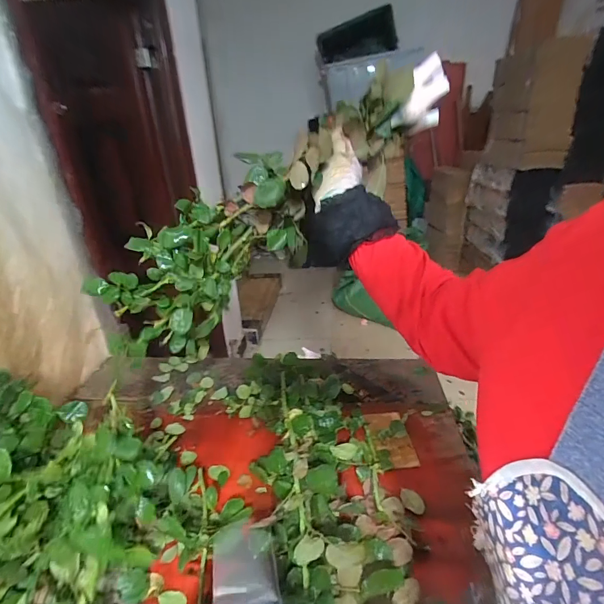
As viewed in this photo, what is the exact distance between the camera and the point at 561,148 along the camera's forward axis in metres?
1.756

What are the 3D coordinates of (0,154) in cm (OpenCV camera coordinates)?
(-56.8, -27.8, 68.2)

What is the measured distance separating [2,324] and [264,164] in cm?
59.6

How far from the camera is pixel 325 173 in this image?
0.509 meters

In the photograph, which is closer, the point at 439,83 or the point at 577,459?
the point at 577,459

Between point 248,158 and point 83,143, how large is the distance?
1145mm

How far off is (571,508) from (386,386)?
648mm

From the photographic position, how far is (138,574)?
0.491m

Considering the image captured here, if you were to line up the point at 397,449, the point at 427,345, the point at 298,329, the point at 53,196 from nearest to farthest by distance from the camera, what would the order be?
the point at 427,345, the point at 397,449, the point at 53,196, the point at 298,329

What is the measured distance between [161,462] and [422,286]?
0.537 meters

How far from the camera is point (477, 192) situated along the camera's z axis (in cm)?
212.7

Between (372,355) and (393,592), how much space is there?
5.792 ft

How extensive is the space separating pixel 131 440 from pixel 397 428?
45.8 cm

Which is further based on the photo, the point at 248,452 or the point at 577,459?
the point at 248,452

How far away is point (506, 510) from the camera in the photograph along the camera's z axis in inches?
9.68

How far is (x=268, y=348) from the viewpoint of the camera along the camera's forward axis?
7.364ft

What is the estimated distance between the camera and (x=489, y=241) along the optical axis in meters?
1.951

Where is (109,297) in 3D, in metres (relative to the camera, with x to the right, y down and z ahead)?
(-0.294, -0.007, 0.555)

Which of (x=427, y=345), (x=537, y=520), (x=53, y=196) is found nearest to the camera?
(x=537, y=520)

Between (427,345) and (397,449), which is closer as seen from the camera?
(427,345)

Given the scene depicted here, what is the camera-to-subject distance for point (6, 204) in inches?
27.78

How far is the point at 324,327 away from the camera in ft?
7.554

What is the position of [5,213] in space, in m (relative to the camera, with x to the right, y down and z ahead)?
(-0.577, -0.173, 0.707)
